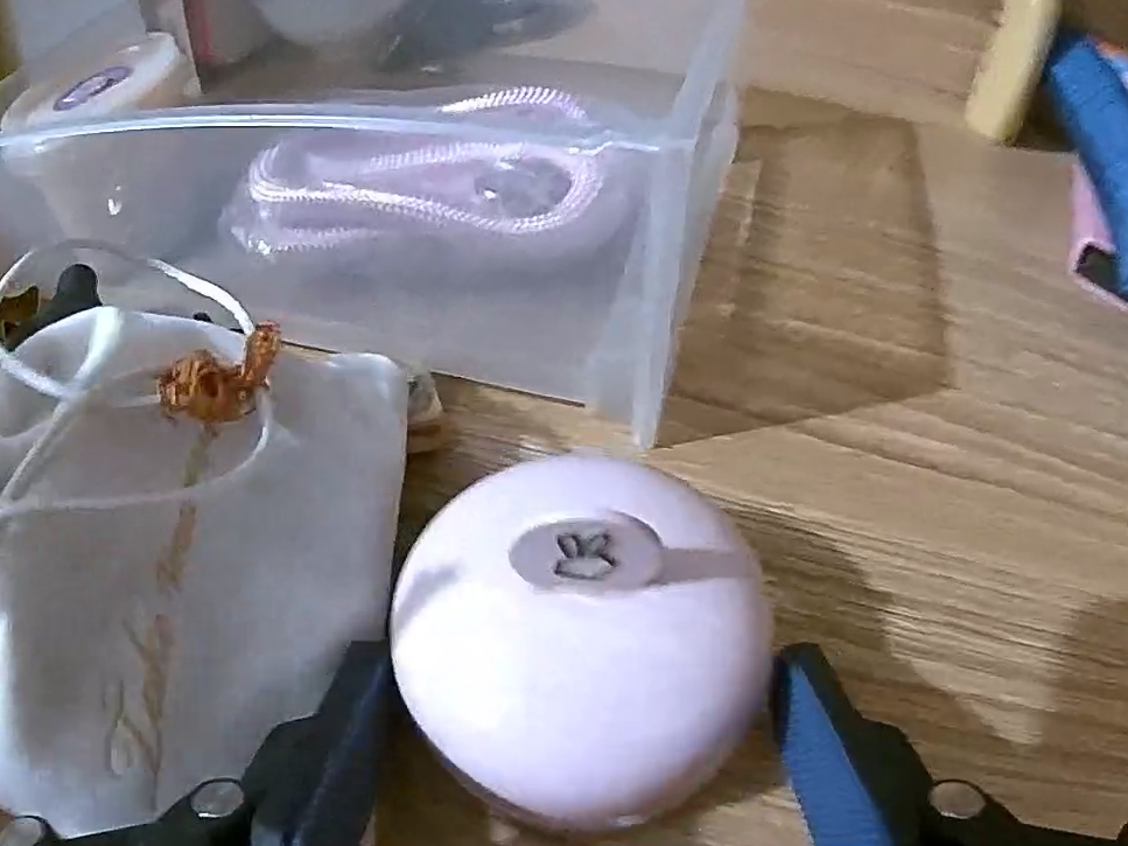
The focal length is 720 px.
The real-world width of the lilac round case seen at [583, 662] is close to 6 centimeters.
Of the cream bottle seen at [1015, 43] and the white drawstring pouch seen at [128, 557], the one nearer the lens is the white drawstring pouch.
